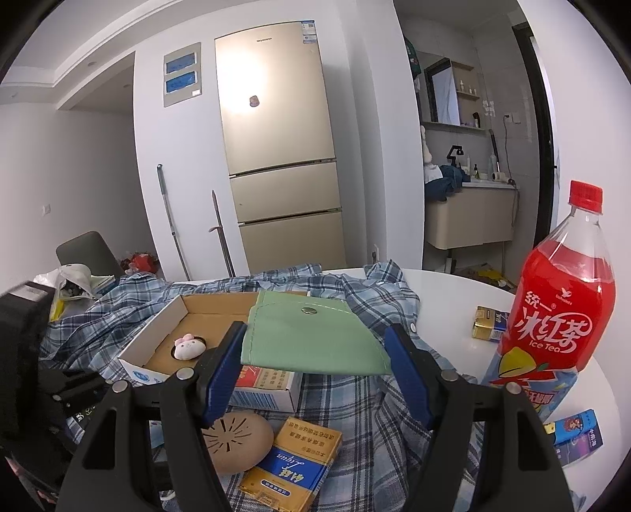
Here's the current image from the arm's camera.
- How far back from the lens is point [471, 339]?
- Around 10 in
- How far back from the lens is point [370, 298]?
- Around 13 in
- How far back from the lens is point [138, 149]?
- Around 55 in
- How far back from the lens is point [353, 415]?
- Around 8 in
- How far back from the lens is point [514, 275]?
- Around 60 in
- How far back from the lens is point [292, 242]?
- Around 48 in
